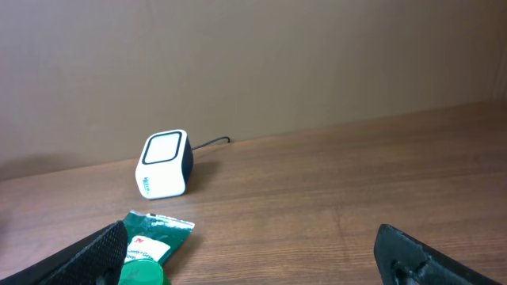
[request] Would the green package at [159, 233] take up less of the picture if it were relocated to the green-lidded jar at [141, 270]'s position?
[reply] no
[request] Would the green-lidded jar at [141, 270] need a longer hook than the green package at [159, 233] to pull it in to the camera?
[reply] no
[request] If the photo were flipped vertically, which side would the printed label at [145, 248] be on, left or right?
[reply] left
